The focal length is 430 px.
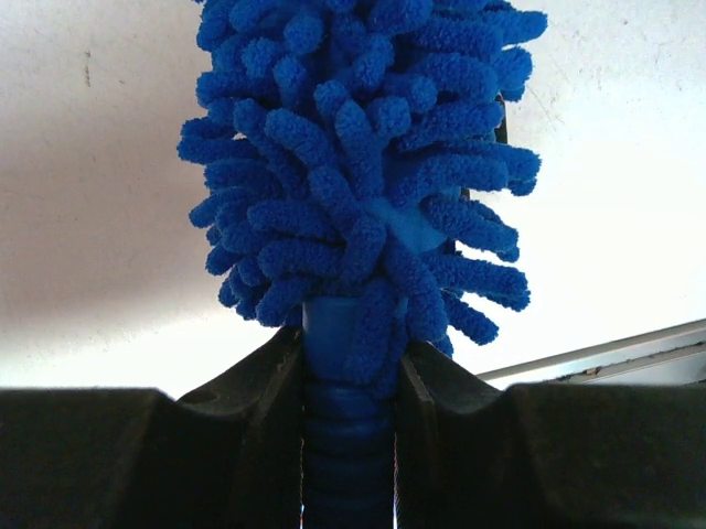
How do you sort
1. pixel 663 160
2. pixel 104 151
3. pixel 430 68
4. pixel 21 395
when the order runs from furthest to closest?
pixel 663 160 > pixel 104 151 > pixel 430 68 > pixel 21 395

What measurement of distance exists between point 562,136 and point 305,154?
0.760 feet

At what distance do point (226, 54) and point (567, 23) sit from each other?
246mm

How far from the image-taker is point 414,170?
104 mm

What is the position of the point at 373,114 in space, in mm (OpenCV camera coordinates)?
(5, -34, 98)

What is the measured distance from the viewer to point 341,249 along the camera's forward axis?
106mm

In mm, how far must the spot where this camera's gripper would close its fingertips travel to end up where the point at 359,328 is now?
46

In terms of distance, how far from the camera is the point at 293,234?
0.11 m

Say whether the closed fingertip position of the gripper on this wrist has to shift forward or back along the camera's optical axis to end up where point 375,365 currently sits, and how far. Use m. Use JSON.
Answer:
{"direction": "back", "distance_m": 0.047}

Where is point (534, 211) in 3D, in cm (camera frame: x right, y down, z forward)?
(11.6, -3.4, 27.7)

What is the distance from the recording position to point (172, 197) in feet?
0.79

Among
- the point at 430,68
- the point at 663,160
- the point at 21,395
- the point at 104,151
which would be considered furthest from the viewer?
the point at 663,160

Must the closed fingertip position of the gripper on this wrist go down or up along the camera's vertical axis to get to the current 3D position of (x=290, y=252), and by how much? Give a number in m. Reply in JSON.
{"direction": "up", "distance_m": 0.021}

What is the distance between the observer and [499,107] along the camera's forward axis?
0.334ft

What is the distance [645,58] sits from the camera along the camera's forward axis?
0.905 ft

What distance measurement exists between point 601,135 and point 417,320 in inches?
9.66

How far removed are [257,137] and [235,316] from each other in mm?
167

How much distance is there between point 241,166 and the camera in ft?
0.37

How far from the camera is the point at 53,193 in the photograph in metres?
0.23

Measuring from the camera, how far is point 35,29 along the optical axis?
0.22 m

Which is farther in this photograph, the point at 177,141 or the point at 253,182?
the point at 177,141

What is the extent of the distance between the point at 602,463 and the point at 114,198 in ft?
0.85

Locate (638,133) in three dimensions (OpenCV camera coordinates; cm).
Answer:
(18.7, -8.6, 28.2)

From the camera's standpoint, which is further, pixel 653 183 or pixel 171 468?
pixel 653 183

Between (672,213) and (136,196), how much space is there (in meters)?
0.34

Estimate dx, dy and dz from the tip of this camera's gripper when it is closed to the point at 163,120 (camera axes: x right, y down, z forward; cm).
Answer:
(-10.2, -9.6, 8.6)

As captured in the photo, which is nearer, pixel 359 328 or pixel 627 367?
pixel 359 328
